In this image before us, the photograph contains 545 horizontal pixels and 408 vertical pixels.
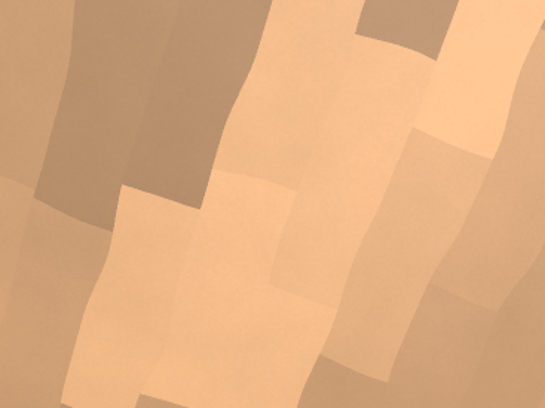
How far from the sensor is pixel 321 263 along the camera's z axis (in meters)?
0.195

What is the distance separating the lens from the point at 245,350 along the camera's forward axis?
20.6 centimetres

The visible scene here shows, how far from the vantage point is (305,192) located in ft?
0.624

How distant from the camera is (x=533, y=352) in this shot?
7.59 inches

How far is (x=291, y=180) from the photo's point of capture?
0.190 meters

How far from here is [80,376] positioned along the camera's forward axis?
0.217m

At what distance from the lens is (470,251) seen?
0.615 ft
